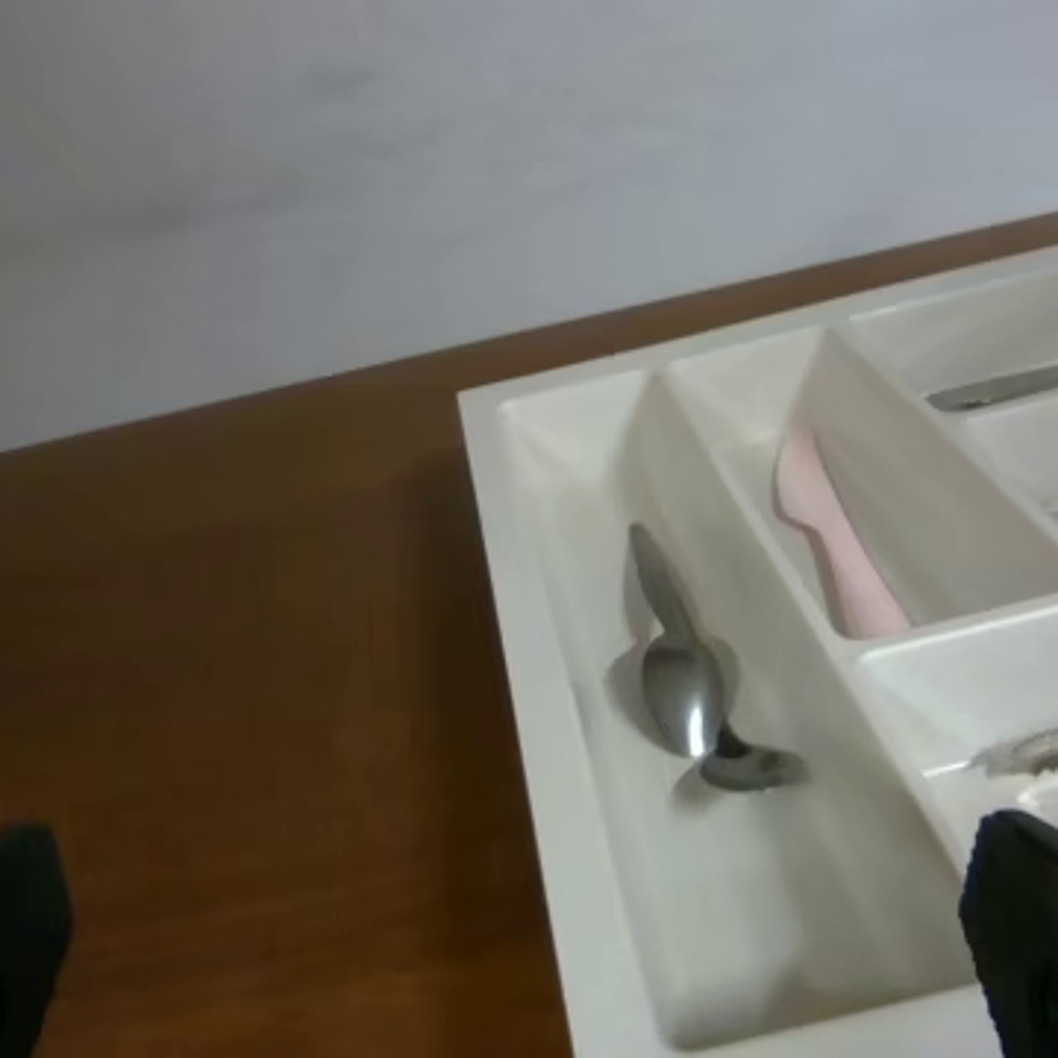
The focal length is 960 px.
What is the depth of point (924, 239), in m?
0.613
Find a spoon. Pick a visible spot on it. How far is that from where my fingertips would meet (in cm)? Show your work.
Where the fingertips would meet: pixel (512, 868), depth ≈ 9.5 cm
Spoon: pixel (686, 689), depth ≈ 31.5 cm
Ahead = object depth - fingertip depth = 31.5 - 9.5 = 22.0 cm
Right of the fingertips ≈ 5.5 cm
Down from the fingertips ≈ 1.8 cm
Straight-line distance = √(ahead² + right² + down²) = √(22.0² + 5.5² + 1.8²) = 22.7 cm
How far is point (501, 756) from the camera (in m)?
0.327
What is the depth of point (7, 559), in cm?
51.1
